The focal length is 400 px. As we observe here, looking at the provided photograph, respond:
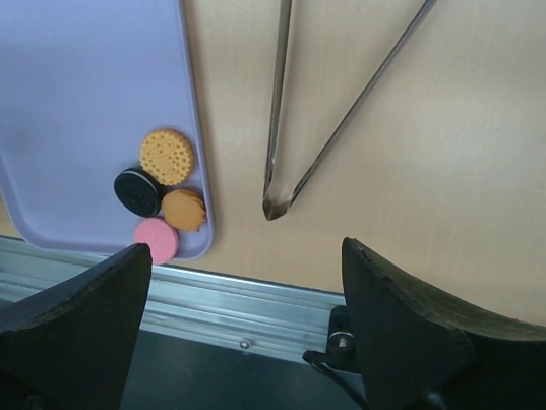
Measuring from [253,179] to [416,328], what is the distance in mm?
263

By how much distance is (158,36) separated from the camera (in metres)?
0.297

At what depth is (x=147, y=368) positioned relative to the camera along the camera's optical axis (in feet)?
1.523

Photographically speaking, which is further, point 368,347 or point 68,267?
point 68,267

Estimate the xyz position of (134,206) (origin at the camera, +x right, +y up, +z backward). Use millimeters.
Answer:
(-122, -1, -350)

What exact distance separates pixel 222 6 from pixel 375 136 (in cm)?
14.5

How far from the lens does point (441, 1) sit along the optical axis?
253 millimetres

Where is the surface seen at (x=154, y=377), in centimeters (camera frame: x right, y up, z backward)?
(-14.0, -20.3, -46.8)

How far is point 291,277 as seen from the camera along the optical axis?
369 millimetres

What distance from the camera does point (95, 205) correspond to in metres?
0.379

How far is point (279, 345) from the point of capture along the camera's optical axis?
16.04 inches

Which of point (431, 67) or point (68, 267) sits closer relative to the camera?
point (431, 67)

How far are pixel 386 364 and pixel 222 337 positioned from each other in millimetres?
346

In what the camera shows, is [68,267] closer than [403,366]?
No

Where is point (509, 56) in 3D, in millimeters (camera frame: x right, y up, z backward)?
(152, 95, -259)

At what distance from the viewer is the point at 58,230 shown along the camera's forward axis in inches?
15.92

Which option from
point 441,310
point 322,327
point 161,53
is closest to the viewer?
point 441,310

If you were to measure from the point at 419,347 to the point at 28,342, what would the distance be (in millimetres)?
72

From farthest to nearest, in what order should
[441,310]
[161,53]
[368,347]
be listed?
1. [161,53]
2. [368,347]
3. [441,310]

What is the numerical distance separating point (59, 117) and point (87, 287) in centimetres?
30.4

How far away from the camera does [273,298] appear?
385 millimetres

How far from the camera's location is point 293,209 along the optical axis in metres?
0.339

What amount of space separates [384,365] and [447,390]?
34 mm
